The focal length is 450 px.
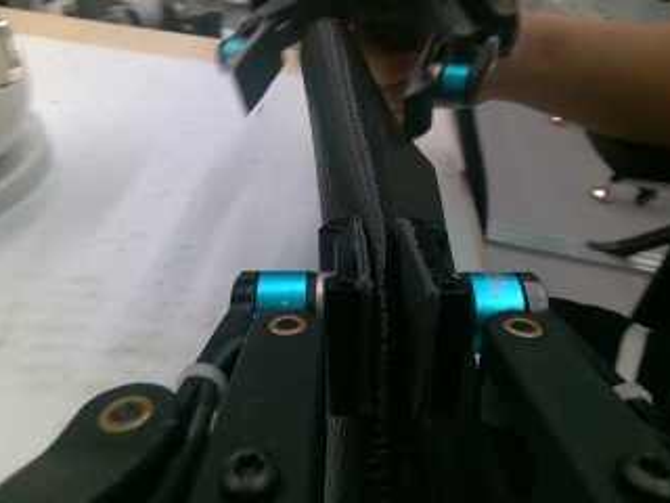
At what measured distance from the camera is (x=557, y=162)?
2.084 meters

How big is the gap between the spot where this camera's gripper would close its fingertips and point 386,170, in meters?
0.049

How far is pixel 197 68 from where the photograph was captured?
478mm

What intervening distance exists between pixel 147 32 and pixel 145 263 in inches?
16.51

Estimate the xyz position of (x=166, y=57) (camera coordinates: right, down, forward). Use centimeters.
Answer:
(-18.2, -20.9, 48.7)

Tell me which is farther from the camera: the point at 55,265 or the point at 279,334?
the point at 55,265

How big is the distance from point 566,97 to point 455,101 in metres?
0.211

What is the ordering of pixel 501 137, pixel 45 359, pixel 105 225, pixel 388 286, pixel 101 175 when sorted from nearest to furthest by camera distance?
pixel 388 286 < pixel 45 359 < pixel 105 225 < pixel 101 175 < pixel 501 137

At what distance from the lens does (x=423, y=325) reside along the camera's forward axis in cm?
8.7

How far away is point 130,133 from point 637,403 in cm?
39.7

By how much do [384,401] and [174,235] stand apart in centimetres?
23.5

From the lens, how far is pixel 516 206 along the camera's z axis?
1.758 metres

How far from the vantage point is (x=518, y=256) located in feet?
5.008

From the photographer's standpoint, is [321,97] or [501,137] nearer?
[321,97]

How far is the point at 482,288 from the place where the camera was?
86 millimetres

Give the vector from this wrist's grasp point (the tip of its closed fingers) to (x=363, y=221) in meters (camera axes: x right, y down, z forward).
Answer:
(-0.003, -0.015, 0.015)

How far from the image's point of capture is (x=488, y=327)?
75 mm

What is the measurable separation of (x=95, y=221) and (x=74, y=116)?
0.145 metres

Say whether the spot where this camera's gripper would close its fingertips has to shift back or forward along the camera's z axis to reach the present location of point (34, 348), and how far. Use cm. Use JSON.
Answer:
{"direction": "forward", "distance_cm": 11.1}

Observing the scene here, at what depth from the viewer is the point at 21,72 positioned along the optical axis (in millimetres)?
275

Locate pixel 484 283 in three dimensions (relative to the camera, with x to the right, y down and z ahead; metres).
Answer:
(0.029, 0.006, 0.087)

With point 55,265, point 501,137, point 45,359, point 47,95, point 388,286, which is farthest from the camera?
point 501,137

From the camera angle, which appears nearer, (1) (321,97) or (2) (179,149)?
(1) (321,97)

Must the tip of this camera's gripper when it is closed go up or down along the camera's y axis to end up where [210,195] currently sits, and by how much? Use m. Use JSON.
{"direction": "up", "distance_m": 0.047}

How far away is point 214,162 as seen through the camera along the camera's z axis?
36.1 cm

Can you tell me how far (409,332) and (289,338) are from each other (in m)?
0.034

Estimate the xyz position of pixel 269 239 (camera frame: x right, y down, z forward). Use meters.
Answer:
(-0.044, -0.008, 0.305)
